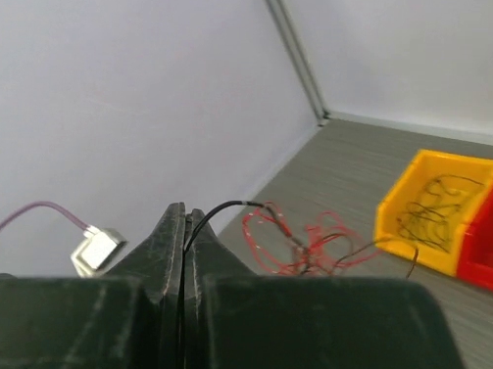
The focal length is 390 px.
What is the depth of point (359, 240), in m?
0.667
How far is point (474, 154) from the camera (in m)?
0.674
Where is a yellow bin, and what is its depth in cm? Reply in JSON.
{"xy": [426, 212], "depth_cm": 62.3}
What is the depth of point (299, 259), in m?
0.701
